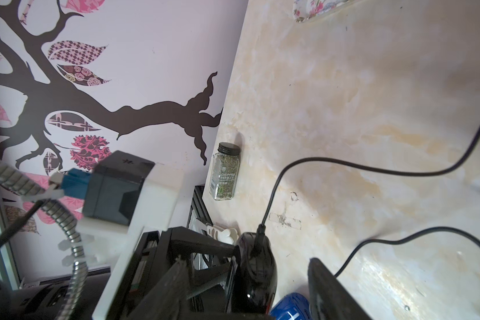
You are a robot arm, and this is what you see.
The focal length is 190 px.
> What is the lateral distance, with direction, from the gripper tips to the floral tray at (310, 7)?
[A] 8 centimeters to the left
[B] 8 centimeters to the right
B
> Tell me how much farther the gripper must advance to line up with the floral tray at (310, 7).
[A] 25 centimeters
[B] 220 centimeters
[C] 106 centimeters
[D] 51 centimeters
A
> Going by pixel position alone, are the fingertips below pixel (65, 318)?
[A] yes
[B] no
B
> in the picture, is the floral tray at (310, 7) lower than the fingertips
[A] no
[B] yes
A
